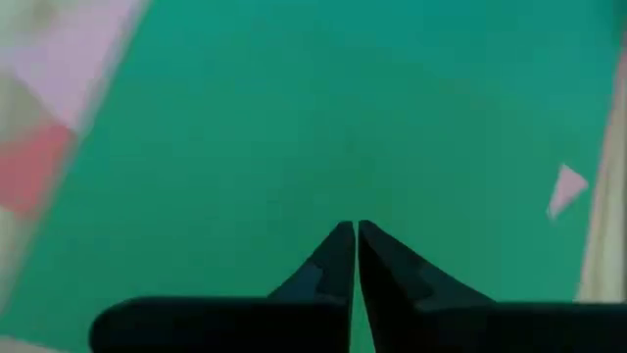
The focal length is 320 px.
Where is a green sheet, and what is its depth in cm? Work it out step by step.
Location: (304, 114)
Opposite edges: (67, 176), (594, 176)
Size in pixels = 594 - 67 = 527 px
Physical size ≈ 35.7 cm
Depth = focal length × physical size / size in pixels = 320 × 35.7 / 527 = 21.7 cm
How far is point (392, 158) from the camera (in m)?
0.21
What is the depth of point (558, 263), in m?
0.23
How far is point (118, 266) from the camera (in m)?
0.17
